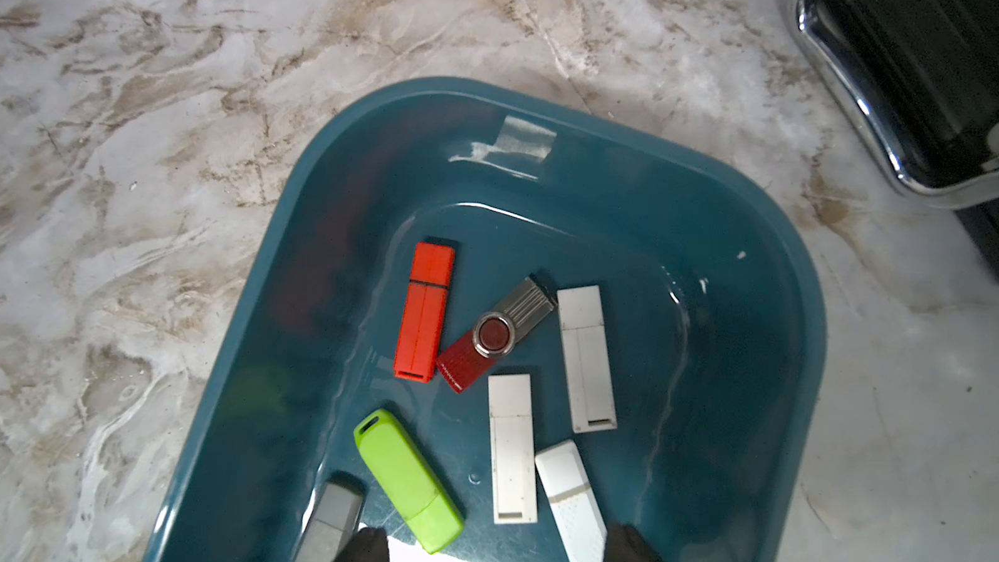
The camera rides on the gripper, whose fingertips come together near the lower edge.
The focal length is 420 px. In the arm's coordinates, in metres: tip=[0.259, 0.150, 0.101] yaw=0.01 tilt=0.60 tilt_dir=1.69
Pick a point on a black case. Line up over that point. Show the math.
Black case: pixel (973, 23)
Going straight down, the gripper lands at: (515, 467)
Gap right in the picture: about 0.155 m
Gap up in the picture: about 0.147 m
Picture right, in the arm's axes = (cos(yaw), sin(yaw)) = (cos(0.01), sin(0.01)) = (1.000, 0.010)
Picture up, in the arm's axes = (-sin(yaw), cos(yaw)) = (-0.010, 1.000)
Move = gap right * picture right + gap up * picture up = 0.155 * (1.000, 0.010) + 0.147 * (-0.010, 1.000) = (0.154, 0.149) m
Goal = tip + move = (0.259, 0.150) + (0.154, 0.149) = (0.413, 0.299) m
Length of the move = sqrt(0.154^2 + 0.149^2) = 0.214 m
Lined up before the move (within 0.02 m)? 0.214 >= 0.02, so no
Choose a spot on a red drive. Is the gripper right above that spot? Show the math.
Red drive: pixel (434, 258)
Going straight down, the gripper lands at: (515, 467)
Gap right in the picture: about -0.035 m
Gap up in the picture: about 0.081 m
Picture right, in the arm's axes = (cos(yaw), sin(yaw)) = (cos(0.01), sin(0.01)) = (1.000, 0.010)
Picture up, in the arm's axes = (-sin(yaw), cos(yaw)) = (-0.010, 1.000)
Move = gap right * picture right + gap up * picture up = -0.035 * (1.000, 0.010) + 0.081 * (-0.010, 1.000) = (-0.036, 0.081) m
Goal = tip + move = (0.259, 0.150) + (-0.036, 0.081) = (0.223, 0.231) m
Length of the move = sqrt((-0.036)^2 + 0.081^2) = 0.089 m
Lined up (within 0.02 m)? 0.089 >= 0.02, so no
